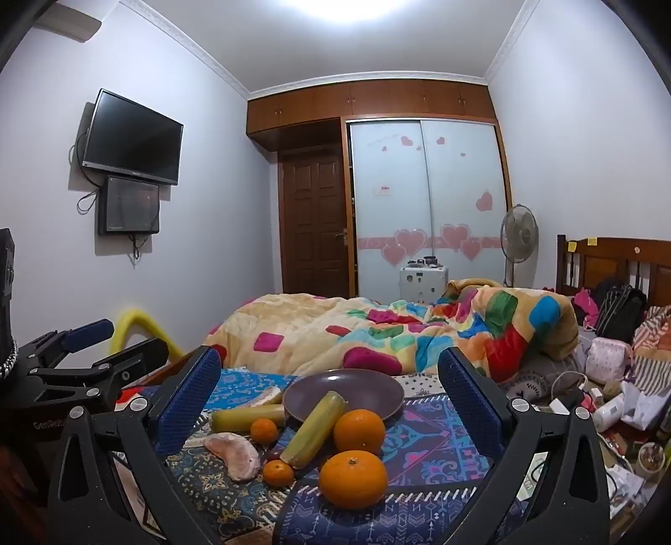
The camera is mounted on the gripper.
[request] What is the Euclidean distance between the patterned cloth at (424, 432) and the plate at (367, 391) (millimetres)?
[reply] Estimated: 138 mm.
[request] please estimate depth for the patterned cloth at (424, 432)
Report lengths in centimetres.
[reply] Depth: 29 cm.
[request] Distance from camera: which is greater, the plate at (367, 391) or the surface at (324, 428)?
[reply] The more distant is the plate at (367, 391).
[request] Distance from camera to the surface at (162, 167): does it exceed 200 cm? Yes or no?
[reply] no
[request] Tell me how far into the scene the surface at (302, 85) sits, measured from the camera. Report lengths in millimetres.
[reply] 2090 mm from the camera.
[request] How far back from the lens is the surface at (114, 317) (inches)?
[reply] It's 38 in away.
